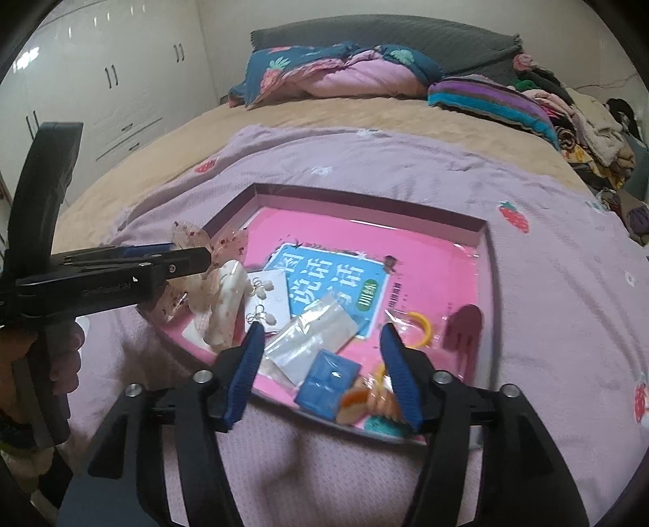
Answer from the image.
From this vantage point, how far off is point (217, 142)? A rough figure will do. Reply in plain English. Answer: 0.66 meters from the camera.
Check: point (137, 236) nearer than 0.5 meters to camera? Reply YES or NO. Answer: YES
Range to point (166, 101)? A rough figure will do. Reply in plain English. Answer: Estimated at 1.64 meters.
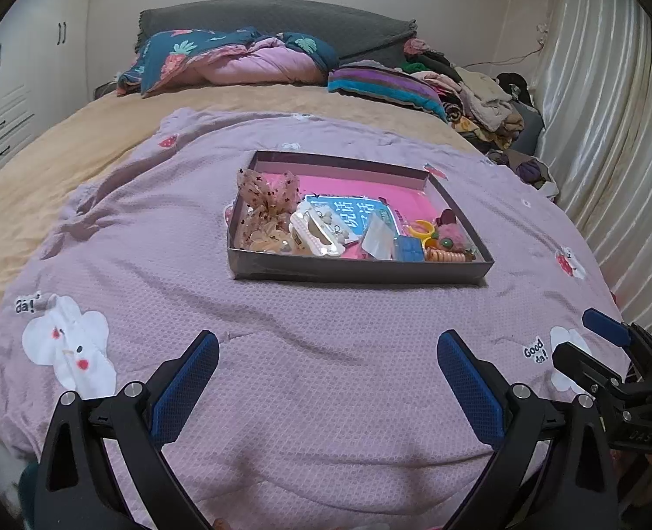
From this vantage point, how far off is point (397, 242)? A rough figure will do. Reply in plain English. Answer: 0.29 meters from the camera.
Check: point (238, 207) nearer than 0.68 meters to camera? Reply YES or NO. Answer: YES
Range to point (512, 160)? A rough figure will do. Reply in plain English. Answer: Estimated at 1.35 meters.
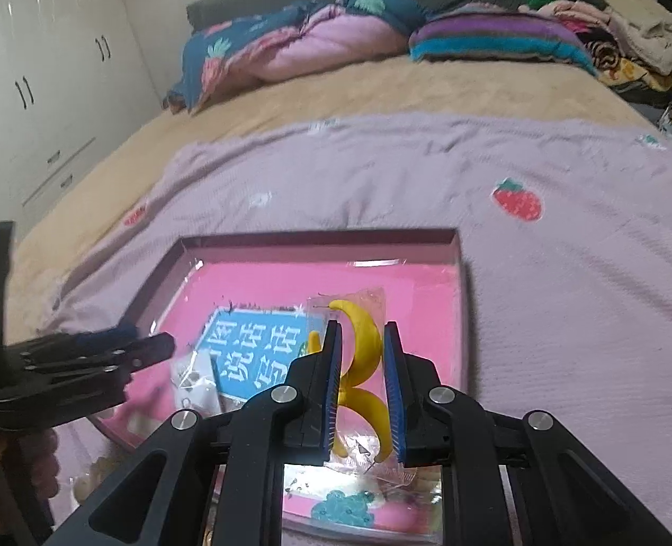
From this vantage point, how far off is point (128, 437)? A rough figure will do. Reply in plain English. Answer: 0.22 meters from the camera.
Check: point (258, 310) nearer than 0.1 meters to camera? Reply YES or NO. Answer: NO
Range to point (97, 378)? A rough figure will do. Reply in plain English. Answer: Estimated at 0.13 meters.
